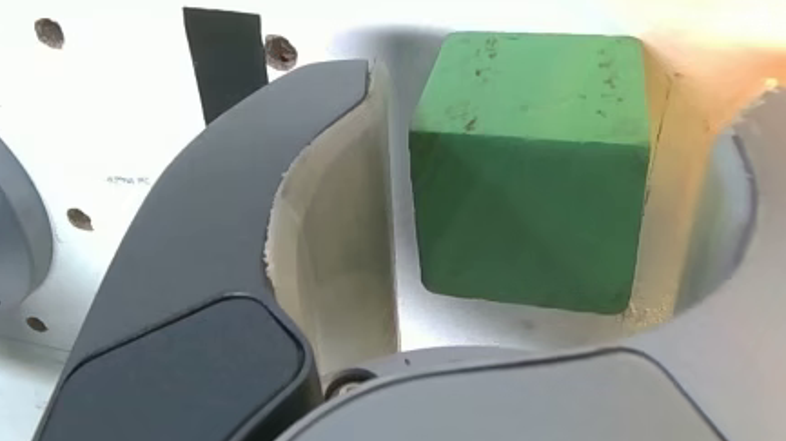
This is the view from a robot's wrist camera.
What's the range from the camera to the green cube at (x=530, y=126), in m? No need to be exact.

It's about 0.12 meters away.

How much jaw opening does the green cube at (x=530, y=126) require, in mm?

I'd say 39 millimeters.

